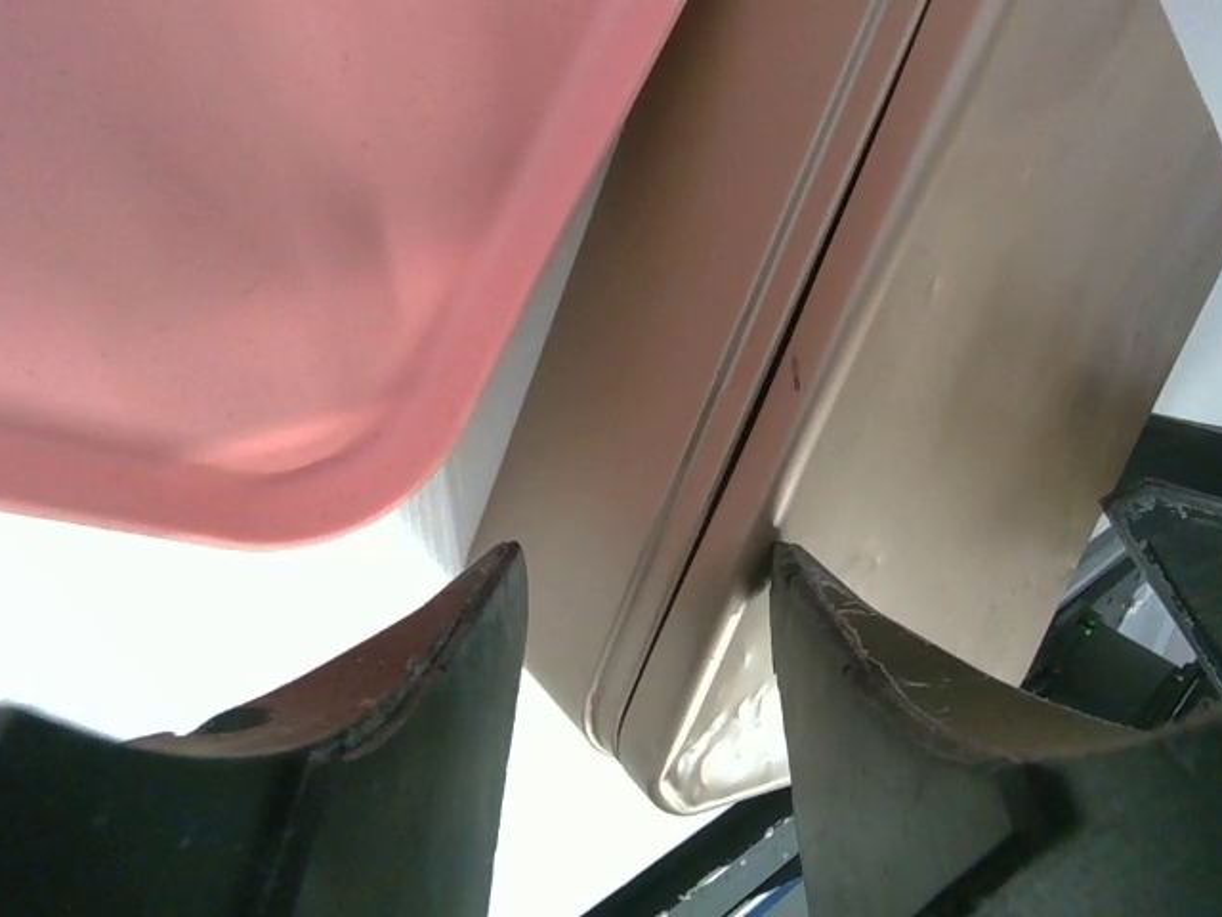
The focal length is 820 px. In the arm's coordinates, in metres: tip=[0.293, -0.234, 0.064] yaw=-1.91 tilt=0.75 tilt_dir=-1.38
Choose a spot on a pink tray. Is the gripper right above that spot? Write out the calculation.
Pink tray: at (209, 205)
Spot straight below the gripper: (635, 551)
Offset right in the image ≈ -0.046 m
Offset up in the image ≈ 0.061 m
Image right, in the arm's axes = (cos(yaw), sin(yaw)) = (cos(-1.91), sin(-1.91)) = (-0.333, -0.943)
Image up, in the arm's axes = (-sin(yaw), cos(yaw)) = (0.943, -0.333)
Move = offset right * image right + offset up * image up = -0.046 * (-0.333, -0.943) + 0.061 * (0.943, -0.333) = (0.073, 0.023) m
Goal = tip + move = (0.293, -0.234) + (0.073, 0.023) = (0.366, -0.211) m
Distance to move = sqrt(0.073^2 + 0.023^2) = 0.077 m
Lined up (within 0.02 m)? 0.077 >= 0.02, so no
